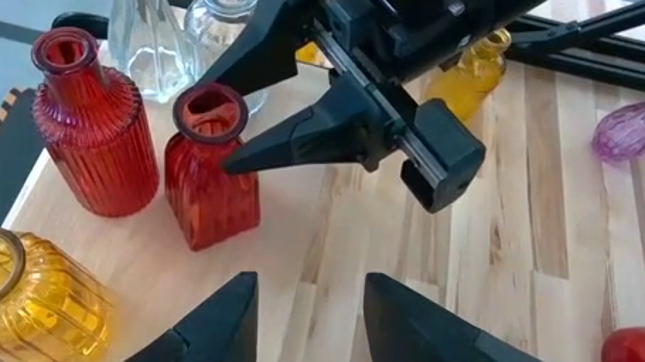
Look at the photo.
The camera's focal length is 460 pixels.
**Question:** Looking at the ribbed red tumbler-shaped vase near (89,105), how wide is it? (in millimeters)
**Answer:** 55 mm

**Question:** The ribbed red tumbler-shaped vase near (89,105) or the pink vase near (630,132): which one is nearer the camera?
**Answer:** the ribbed red tumbler-shaped vase

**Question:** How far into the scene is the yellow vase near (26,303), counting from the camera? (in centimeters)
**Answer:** 19.6 cm

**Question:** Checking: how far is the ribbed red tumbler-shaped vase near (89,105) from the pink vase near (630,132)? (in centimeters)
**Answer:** 58.7 cm

